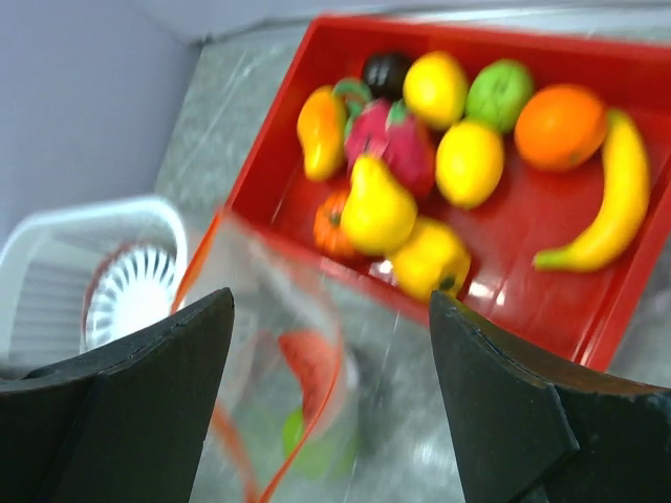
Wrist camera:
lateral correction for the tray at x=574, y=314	Right by 21.9 cm
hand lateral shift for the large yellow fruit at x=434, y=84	Right by 9.9 cm
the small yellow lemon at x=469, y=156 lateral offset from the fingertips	Right by 12.6 cm
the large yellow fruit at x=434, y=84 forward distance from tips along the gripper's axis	33.6 cm
